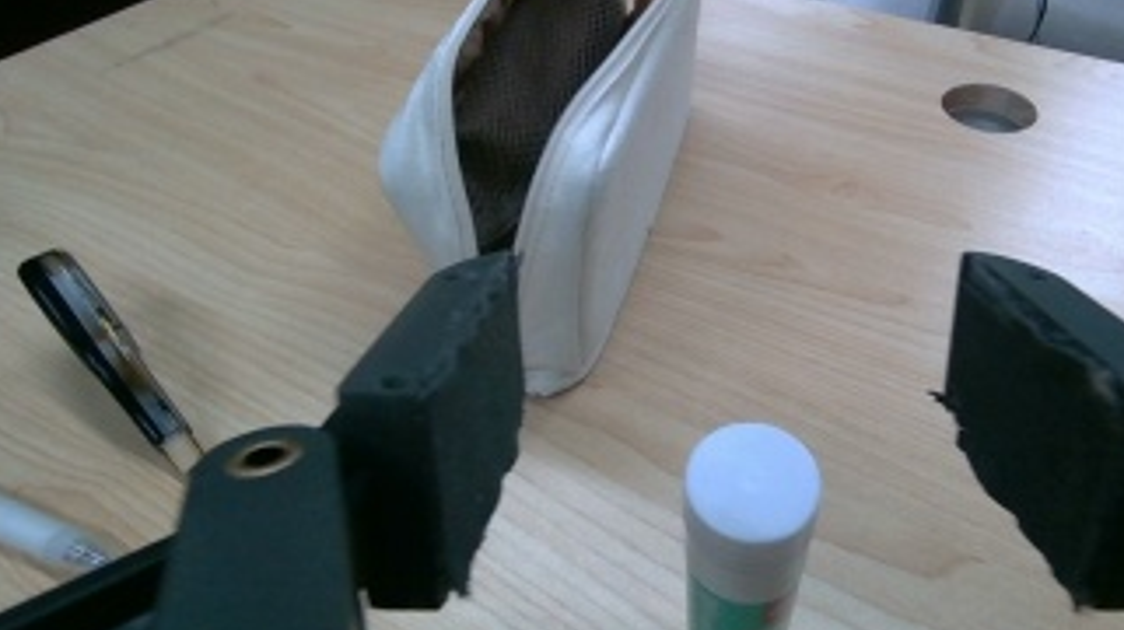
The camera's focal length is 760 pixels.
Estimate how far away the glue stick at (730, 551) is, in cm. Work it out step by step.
True span ~ 2.2 cm
Edge pixels: (688, 551), (803, 551)
Span in the image = 803 - 688 = 115 px
Depth = focal length * true span / span in the image = 760 * 2.2 / 115 = 14.5 cm
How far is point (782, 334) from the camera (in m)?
0.29
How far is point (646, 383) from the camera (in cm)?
27.9
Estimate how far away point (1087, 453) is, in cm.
7.2
